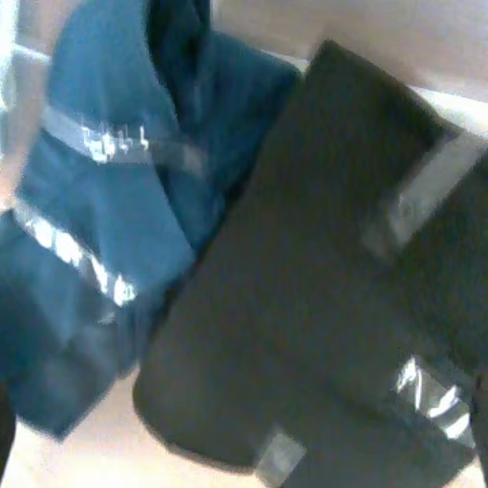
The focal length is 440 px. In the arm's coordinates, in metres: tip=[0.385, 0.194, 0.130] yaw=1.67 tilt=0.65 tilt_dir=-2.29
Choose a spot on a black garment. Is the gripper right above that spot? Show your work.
Black garment: pixel (301, 320)
Going straight down, the gripper lands at: (321, 339)
Error right in the image ≈ -0.007 m
Error up in the image ≈ 0.007 m
Image right, in the arm's axes = (cos(yaw), sin(yaw)) = (cos(1.67), sin(1.67)) = (-0.099, 0.995)
Image up, in the arm's axes = (-sin(yaw), cos(yaw)) = (-0.995, -0.099)
Move = error right * image right + error up * image up = -0.007 * (-0.099, 0.995) + 0.007 * (-0.995, -0.099) = (-0.006, -0.008) m
Goal = tip + move = (0.385, 0.194) + (-0.006, -0.008) = (0.379, 0.186) m
Length of the move = sqrt((-0.006)^2 + (-0.008)^2) = 0.010 m
Lined up (within 0.02 m)? 0.010 < 0.02, so yes
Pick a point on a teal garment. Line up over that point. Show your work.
Teal garment: pixel (151, 73)
Going straight down, the gripper lands at: (321, 339)
Error right in the image ≈ -0.060 m
Error up in the image ≈ 0.104 m
Image right, in the arm's axes = (cos(yaw), sin(yaw)) = (cos(1.67), sin(1.67)) = (-0.099, 0.995)
Image up, in the arm's axes = (-sin(yaw), cos(yaw)) = (-0.995, -0.099)
Move = error right * image right + error up * image up = -0.060 * (-0.099, 0.995) + 0.104 * (-0.995, -0.099) = (-0.098, -0.070) m
Goal = tip + move = (0.385, 0.194) + (-0.098, -0.070) = (0.287, 0.124) m
Length of the move = sqrt((-0.098)^2 + (-0.070)^2) = 0.120 m
Lined up to begin with (within 0.02 m)? 0.120 >= 0.02, so no
